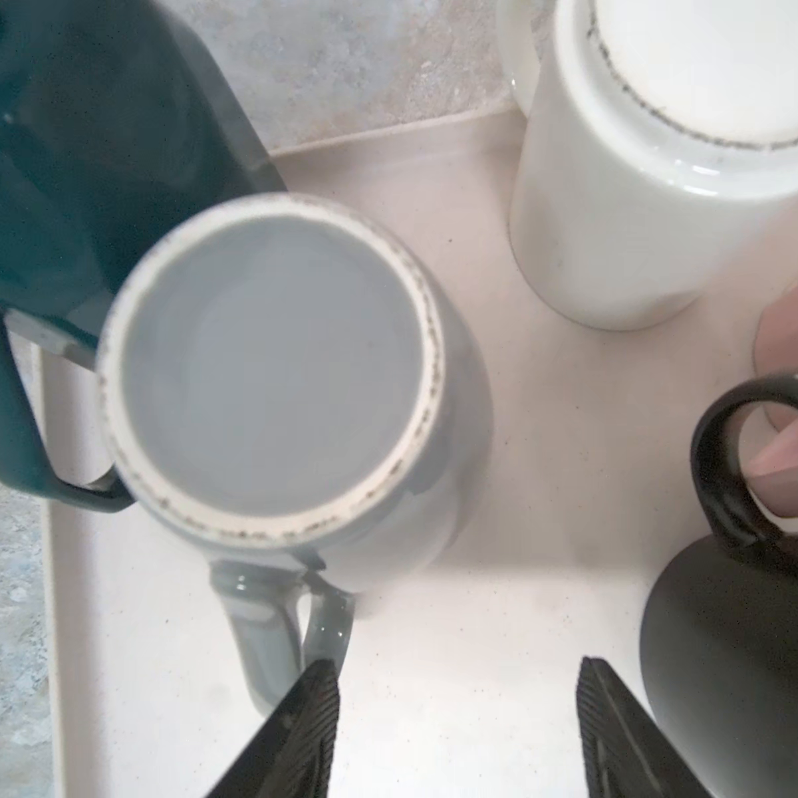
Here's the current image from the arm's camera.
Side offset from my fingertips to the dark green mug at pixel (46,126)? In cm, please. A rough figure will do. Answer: Around 7 centimetres left.
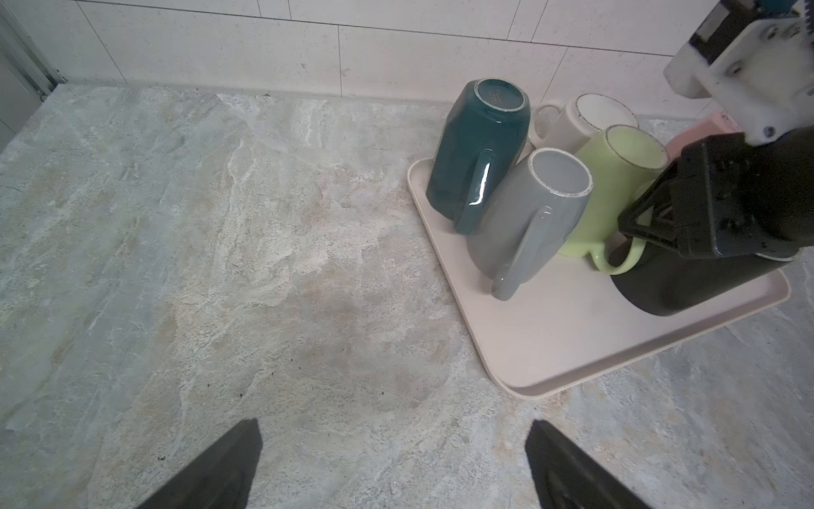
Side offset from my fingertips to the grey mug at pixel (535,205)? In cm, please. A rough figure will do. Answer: Around 11 centimetres right.
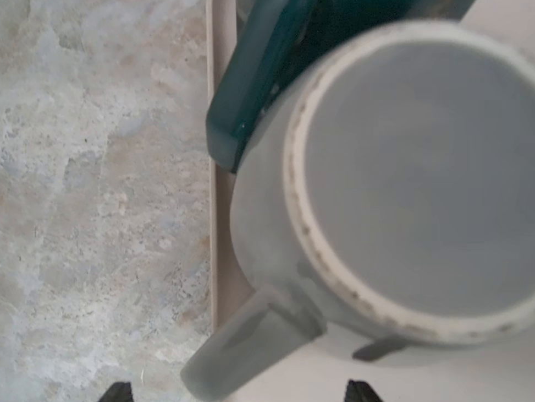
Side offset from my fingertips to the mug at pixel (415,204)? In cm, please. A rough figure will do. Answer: Around 3 centimetres right.
